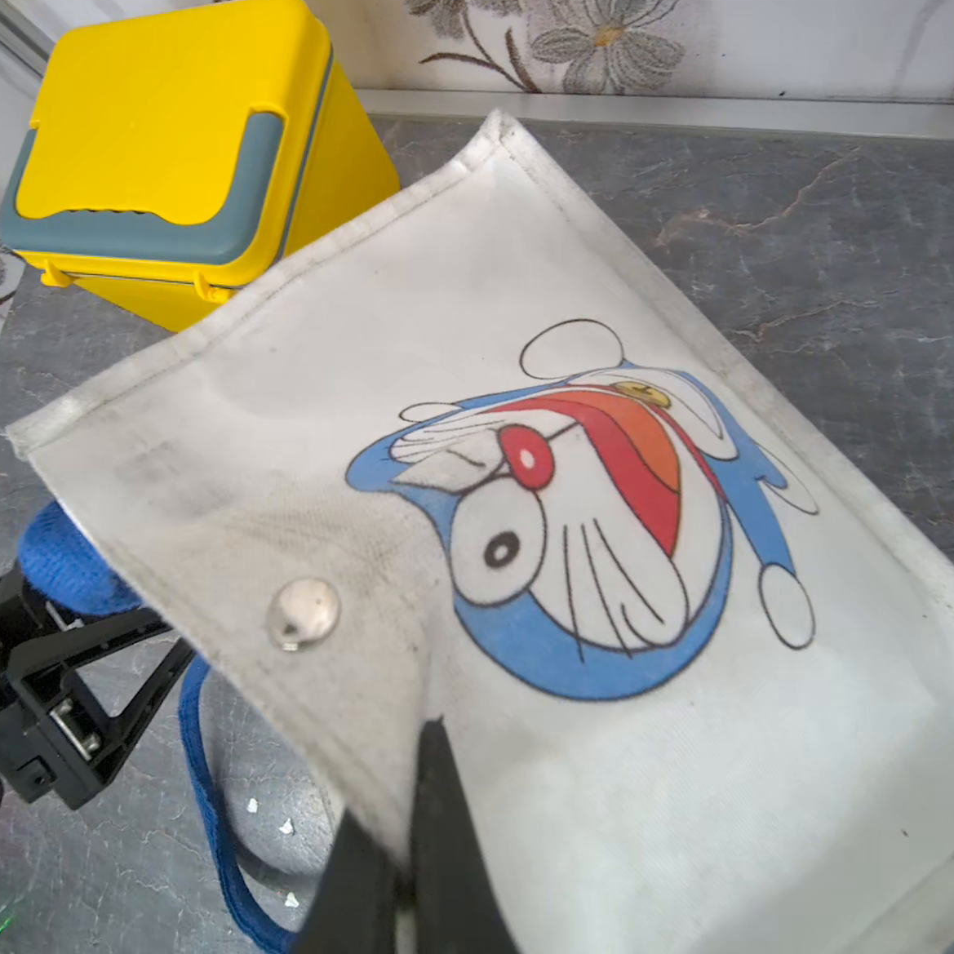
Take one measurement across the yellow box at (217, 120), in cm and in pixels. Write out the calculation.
Real size ~ 22.9 cm
Edge pixels: (17, 251), (331, 47)
Size in the image = sqrt((331 - 17)**2 + (251 - 47)**2) = 374 px
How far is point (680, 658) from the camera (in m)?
0.168
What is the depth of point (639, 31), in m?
0.359
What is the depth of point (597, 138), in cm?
38.3
